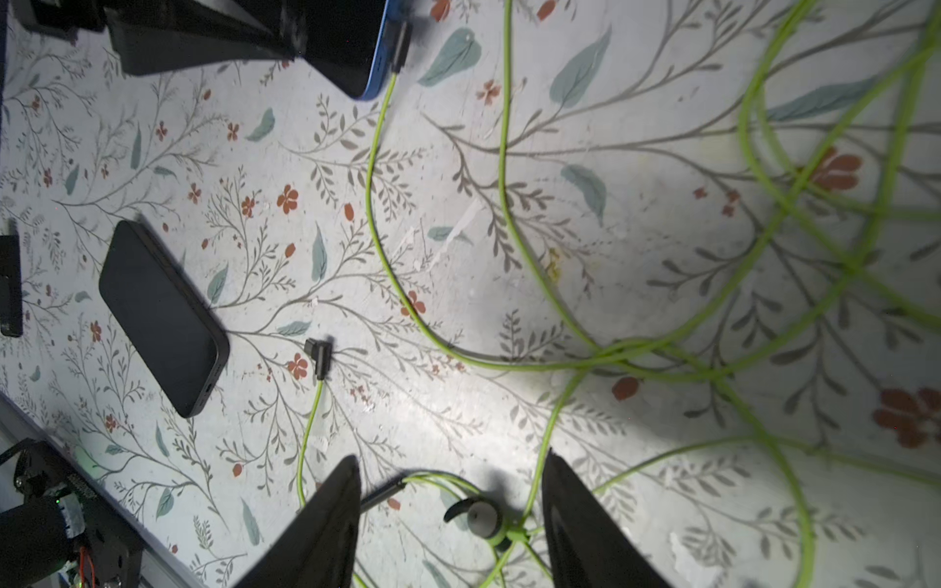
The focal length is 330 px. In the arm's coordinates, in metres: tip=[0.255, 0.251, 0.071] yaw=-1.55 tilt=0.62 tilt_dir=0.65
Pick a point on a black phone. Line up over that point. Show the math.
Black phone: at (174, 333)
Spot straight below the gripper: (509, 412)
Offset right in the image ~ -0.240 m
Offset up in the image ~ 0.023 m
Image right, in the arm's axes = (cos(yaw), sin(yaw)) = (cos(-1.55), sin(-1.55)) = (0.021, -1.000)
Image up, in the arm's axes = (-sin(yaw), cos(yaw)) = (1.000, 0.021)
Move = offset right * image right + offset up * image up = -0.240 * (0.021, -1.000) + 0.023 * (1.000, 0.021) = (0.018, 0.240) m
Target = tip + move = (0.255, 0.251) + (0.018, 0.240) = (0.273, 0.491) m
Distance to move = sqrt(0.018**2 + 0.240**2) = 0.241 m
Lined up before the move (within 0.02 m)? 0.241 >= 0.02, so no
